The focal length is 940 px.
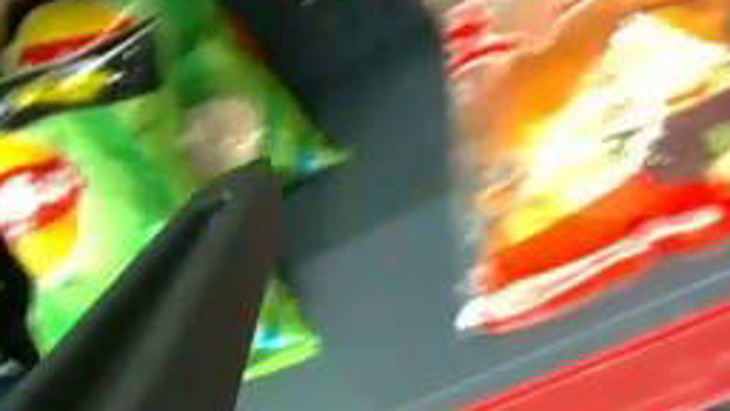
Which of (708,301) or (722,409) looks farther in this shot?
(722,409)

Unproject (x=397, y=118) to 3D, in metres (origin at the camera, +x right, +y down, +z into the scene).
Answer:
(0.022, -0.051, 0.576)

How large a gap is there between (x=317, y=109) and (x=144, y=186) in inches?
6.53

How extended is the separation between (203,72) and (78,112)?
0.098 metres

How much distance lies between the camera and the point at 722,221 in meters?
0.353

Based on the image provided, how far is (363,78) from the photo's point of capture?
62.3cm

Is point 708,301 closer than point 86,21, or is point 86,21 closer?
point 708,301

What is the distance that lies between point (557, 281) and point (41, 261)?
0.253 meters

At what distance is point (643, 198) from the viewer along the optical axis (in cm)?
36.1

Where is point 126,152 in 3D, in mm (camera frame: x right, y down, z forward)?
(-112, -24, 499)

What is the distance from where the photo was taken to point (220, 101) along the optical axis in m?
0.579

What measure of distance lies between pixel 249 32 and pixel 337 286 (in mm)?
203

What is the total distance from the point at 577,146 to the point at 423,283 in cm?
12.3

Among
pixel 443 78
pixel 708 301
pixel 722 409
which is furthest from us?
pixel 722 409

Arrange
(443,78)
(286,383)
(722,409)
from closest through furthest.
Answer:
(286,383)
(443,78)
(722,409)

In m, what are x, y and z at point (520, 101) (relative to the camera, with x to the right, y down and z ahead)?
(0.066, -0.044, 0.399)

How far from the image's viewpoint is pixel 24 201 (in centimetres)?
49.4

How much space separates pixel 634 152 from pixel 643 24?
0.051 metres

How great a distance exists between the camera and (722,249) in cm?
35.3

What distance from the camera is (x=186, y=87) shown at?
575 mm

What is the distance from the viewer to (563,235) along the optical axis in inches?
14.99

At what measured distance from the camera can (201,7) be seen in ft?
1.871

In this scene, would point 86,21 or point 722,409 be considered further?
point 722,409
